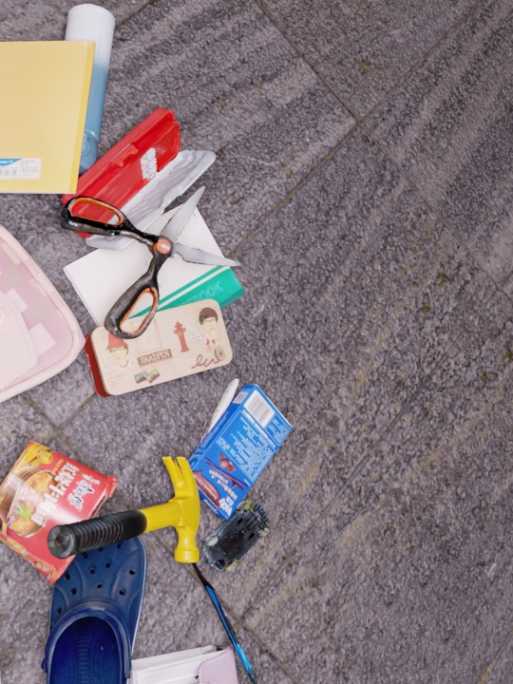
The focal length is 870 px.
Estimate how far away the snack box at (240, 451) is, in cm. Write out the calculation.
Edge pixels: (274, 405), (201, 499)
Physical size parallel to the image plane ≈ 15.2 cm
Apparent size = √((274 − 201)² + (499 − 405)²) = 119 px
Depth = focal length × physical size / apparent size = 870 × 15.2 / 119 = 111.1 cm
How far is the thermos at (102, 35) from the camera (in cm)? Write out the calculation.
Edge pixels: (100, 6), (78, 173)
Physical size parallel to the image plane ≈ 21.5 cm
Apparent size = √((100 − 78)² + (173 − 6)²) = 168 px
Depth = focal length × physical size / apparent size = 870 × 21.5 / 168 = 111.3 cm
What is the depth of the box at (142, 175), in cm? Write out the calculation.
Edge pixels: (75, 213), (177, 120)
Physical size parallel to the image plane ≈ 17.5 cm
Apparent size = √((177 − 75)² + (213 − 120)²) = 138 px
Depth = focal length × physical size / apparent size = 870 × 17.5 / 138 = 110.3 cm
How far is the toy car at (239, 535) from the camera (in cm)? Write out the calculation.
Edge pixels: (263, 508), (208, 563)
Physical size parallel to the image plane ≈ 9.8 cm
Apparent size = √((263 − 208)² + (563 − 508)²) = 78 px
Depth = focal length × physical size / apparent size = 870 × 9.8 / 78 = 109.3 cm
